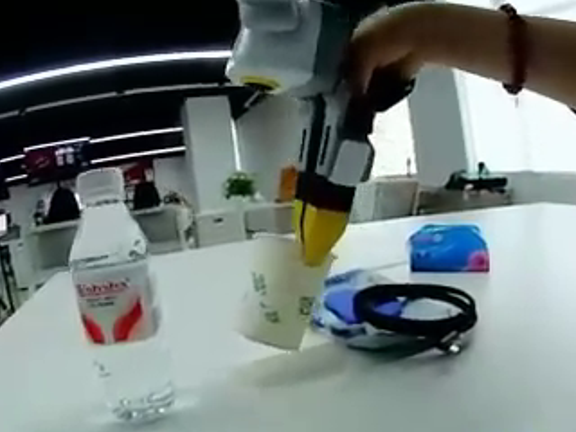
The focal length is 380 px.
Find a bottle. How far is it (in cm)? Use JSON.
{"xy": [108, 267], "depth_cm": 22.7}
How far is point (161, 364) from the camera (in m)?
0.26
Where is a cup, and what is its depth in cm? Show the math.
Position in the image: (281, 294)
Edges: (257, 340), (295, 241)
Size in pixels = sqrt((295 - 257)^2 + (340 - 241)^2) = 106 px
True size ≈ 9.1 cm
Depth = focal length * true size / size in pixels = 380 * 9.1 / 106 = 32.6 cm
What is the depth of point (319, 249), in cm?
30.0
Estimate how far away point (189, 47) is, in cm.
374.4
